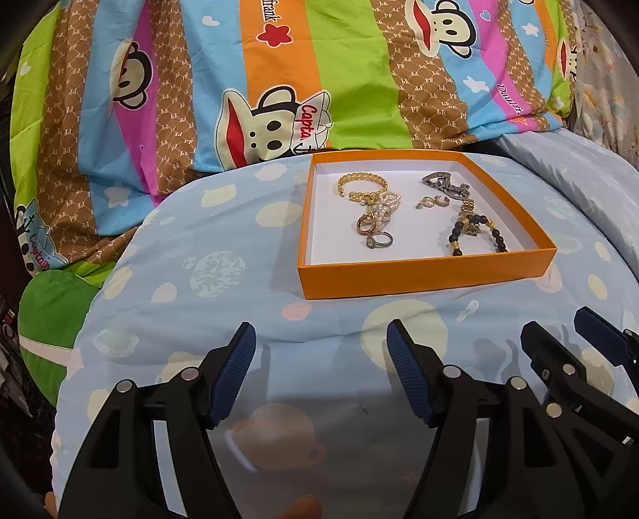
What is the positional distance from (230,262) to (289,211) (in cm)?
8.5

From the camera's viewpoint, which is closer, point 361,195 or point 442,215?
point 442,215

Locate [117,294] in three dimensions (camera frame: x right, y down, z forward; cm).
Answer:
(-21.0, 3.6, 19.0)

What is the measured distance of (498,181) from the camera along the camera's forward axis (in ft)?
0.88

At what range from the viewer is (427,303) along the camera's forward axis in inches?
5.83

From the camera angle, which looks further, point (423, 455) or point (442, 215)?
point (442, 215)

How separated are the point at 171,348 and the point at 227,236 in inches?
4.80

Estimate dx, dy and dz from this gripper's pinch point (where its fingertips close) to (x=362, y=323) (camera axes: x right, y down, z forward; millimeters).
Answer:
(27, 4, 15)

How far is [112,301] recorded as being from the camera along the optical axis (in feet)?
0.60

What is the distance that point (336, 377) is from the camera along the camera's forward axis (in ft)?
0.41

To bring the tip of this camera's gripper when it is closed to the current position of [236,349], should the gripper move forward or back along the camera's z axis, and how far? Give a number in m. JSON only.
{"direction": "back", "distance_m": 0.041}

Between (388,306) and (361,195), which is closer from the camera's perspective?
(388,306)

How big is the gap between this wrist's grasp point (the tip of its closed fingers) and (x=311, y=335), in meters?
0.02

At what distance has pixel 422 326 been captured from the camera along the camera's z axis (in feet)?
0.46

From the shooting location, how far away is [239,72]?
322 millimetres

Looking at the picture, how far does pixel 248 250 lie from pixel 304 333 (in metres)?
0.10

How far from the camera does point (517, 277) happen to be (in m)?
0.15

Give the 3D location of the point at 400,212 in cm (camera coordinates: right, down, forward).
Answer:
(8.0, -4.6, 22.9)

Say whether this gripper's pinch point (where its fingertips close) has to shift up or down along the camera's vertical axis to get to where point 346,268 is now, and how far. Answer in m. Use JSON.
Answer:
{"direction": "up", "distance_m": 0.029}

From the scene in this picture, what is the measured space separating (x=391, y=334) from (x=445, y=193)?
0.21 meters

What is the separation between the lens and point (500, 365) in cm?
10.9

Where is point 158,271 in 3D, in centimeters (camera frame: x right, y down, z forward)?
(-16.1, 1.1, 20.8)

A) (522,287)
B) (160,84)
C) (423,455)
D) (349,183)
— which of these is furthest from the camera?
(160,84)

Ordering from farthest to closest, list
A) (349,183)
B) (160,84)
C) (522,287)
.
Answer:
1. (160,84)
2. (349,183)
3. (522,287)

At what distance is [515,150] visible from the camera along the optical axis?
12.60 inches

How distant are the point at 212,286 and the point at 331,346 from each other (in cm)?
10.9

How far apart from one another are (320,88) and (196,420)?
1.533 ft
